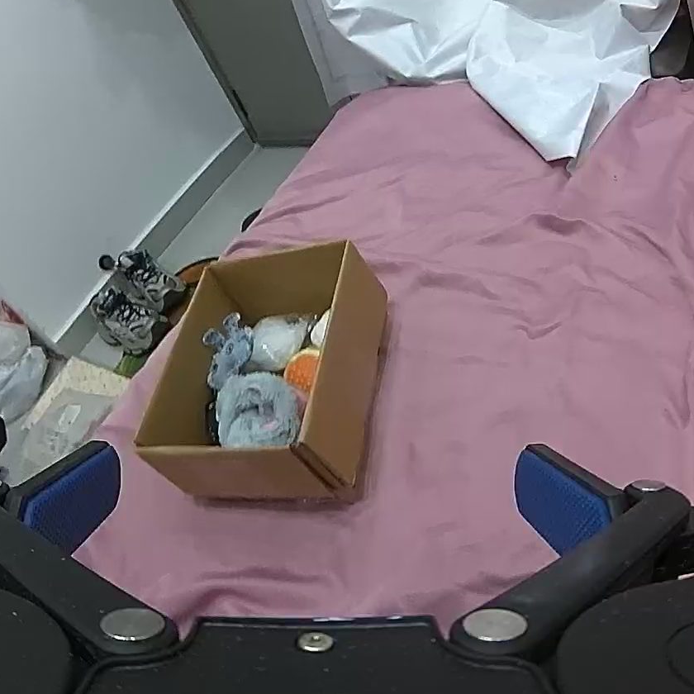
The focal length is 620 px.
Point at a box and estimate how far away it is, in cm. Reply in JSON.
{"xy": [245, 478], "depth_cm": 44.5}
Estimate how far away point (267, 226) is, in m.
0.76
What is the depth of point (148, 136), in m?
1.69
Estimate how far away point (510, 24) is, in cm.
77.2
